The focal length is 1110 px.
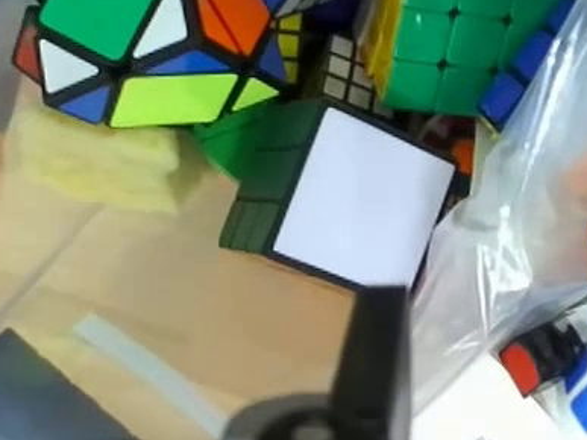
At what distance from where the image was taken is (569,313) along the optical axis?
375 millimetres

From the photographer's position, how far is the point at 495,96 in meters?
0.376

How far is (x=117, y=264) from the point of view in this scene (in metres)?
0.399

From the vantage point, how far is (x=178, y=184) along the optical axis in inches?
15.95

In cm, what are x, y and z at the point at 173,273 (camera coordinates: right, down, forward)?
(-4.0, 1.9, 40.6)

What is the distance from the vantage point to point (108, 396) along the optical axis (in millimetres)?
333

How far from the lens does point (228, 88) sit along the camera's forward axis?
0.361 metres

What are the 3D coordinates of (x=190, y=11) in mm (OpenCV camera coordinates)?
(-29, -60, 331)

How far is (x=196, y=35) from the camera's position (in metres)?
0.329

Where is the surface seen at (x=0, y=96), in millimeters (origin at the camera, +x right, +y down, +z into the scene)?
(-92, -40, 382)

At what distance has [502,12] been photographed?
371mm

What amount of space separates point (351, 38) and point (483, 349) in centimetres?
13.6

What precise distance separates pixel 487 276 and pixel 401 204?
0.152 feet

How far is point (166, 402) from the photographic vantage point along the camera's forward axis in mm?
338
